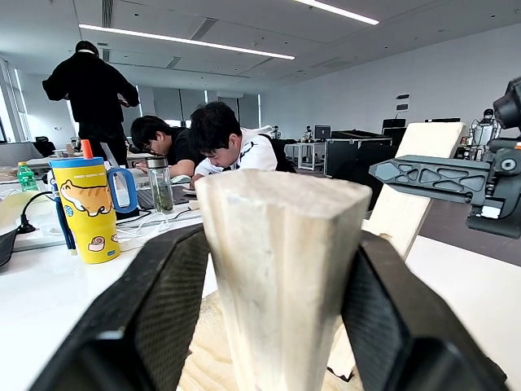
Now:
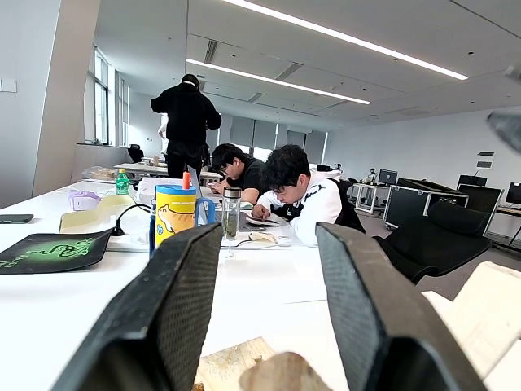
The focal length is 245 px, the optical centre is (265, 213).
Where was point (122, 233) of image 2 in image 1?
[32, 229]
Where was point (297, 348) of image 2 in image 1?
hidden
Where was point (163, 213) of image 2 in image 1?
[66, 190]
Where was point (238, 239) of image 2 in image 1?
[175, 212]
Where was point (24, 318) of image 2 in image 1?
out of view
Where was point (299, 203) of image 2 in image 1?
[235, 164]
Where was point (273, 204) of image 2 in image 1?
[211, 172]
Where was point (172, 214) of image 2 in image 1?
[79, 190]
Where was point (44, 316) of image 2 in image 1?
out of view
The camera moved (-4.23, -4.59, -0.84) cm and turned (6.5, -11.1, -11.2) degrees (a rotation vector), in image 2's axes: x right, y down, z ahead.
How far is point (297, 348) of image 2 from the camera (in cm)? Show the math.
Same point in image 1: hidden, so can't triangulate
Depth by eye ≈ 38.5 cm
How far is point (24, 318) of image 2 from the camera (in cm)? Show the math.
Same point in image 1: out of view, so can't triangulate
Depth by eye ≈ 38.1 cm
